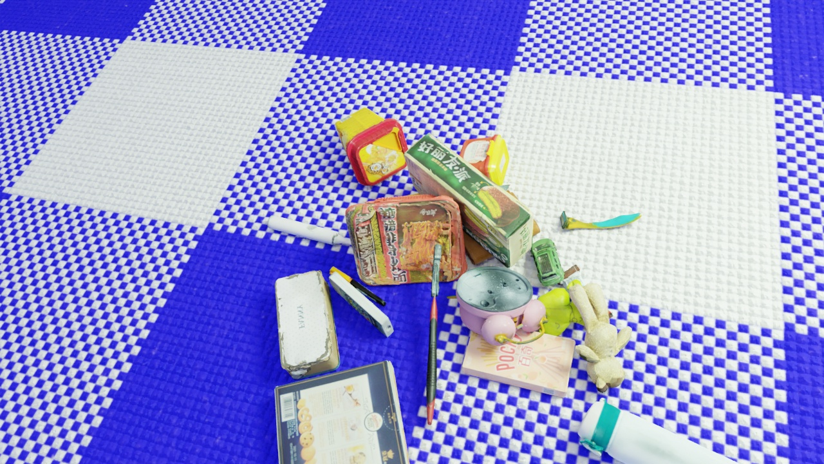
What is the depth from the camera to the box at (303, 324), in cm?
97.2
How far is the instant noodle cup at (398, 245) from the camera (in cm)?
98.4
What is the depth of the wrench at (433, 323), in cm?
90.7
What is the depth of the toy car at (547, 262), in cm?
96.8
